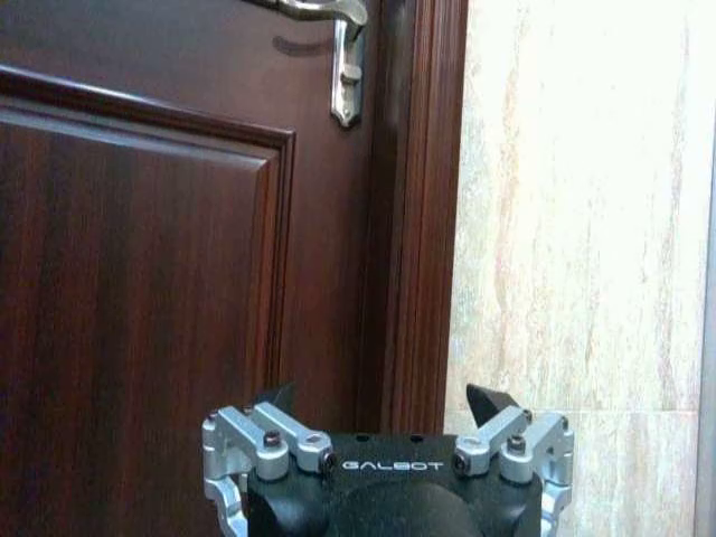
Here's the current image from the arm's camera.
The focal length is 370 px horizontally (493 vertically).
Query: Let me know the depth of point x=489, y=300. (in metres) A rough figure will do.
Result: 0.50
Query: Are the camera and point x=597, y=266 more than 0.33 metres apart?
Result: Yes
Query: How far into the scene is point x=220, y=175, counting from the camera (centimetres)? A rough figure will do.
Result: 50
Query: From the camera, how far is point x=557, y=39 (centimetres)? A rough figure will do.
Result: 52
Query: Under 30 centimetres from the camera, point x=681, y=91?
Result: No
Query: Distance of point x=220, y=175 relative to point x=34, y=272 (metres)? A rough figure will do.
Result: 0.23
